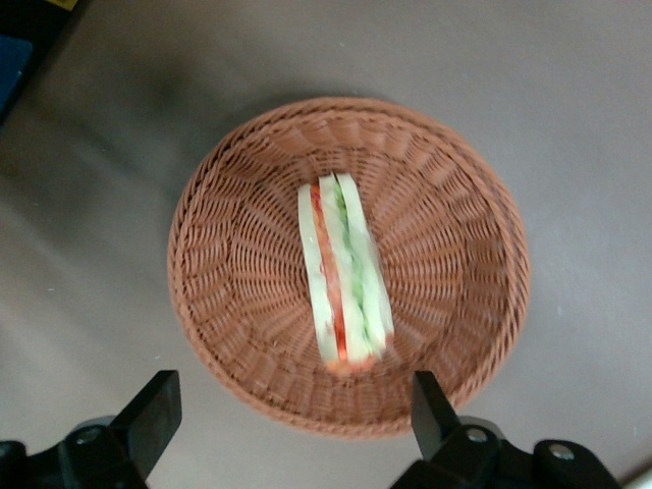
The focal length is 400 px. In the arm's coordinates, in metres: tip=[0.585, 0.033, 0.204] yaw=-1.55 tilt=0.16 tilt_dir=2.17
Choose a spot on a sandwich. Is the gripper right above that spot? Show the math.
Sandwich: at (343, 274)
Where the gripper would land: (332, 283)
Error right in the picture ≈ 0.007 m
Error up in the picture ≈ 0.005 m
Picture right, in the arm's axes = (cos(yaw), sin(yaw)) = (cos(-1.55), sin(-1.55)) = (0.021, -1.000)
Picture up, in the arm's axes = (-sin(yaw), cos(yaw)) = (1.000, 0.021)
Move = error right * picture right + error up * picture up = 0.007 * (0.021, -1.000) + 0.005 * (1.000, 0.021) = (0.005, -0.007) m
Target = tip + move = (0.585, 0.033) + (0.005, -0.007) = (0.590, 0.026) m
Distance to move = sqrt(0.005^2 + (-0.007)^2) = 0.009 m
Lined up (within 0.02 m)? 0.009 < 0.02, so yes
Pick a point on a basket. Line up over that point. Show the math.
Basket: at (225, 306)
Where the gripper would land: (332, 283)
Error right in the picture ≈ -0.114 m
Error up in the picture ≈ -0.056 m
Picture right, in the arm's axes = (cos(yaw), sin(yaw)) = (cos(-1.55), sin(-1.55)) = (0.021, -1.000)
Picture up, in the arm's axes = (-sin(yaw), cos(yaw)) = (1.000, 0.021)
Move = error right * picture right + error up * picture up = -0.114 * (0.021, -1.000) + (-0.056) * (1.000, 0.021) = (-0.058, 0.113) m
Target = tip + move = (0.585, 0.033) + (-0.058, 0.113) = (0.527, 0.146) m
Distance to move = sqrt((-0.058)^2 + 0.113^2) = 0.127 m
Lined up before moving (within 0.02 m)? 0.127 >= 0.02, so no
